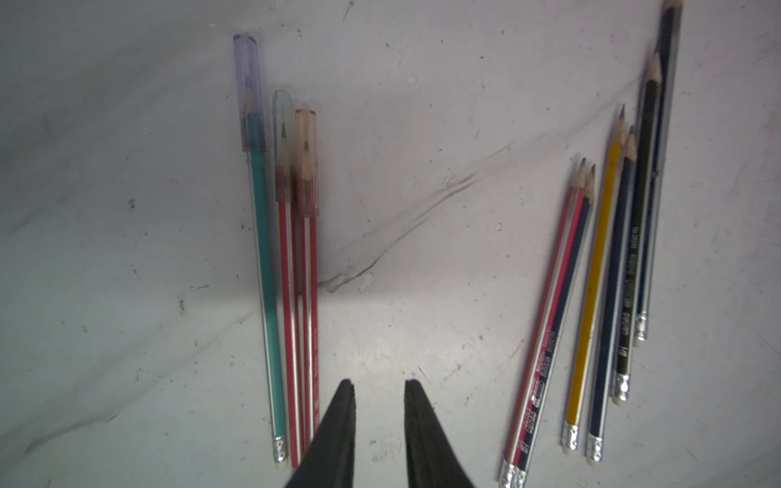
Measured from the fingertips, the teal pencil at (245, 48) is 15.3 centimetres away.
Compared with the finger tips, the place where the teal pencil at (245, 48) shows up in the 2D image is higher.
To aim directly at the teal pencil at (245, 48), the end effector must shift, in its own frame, up.
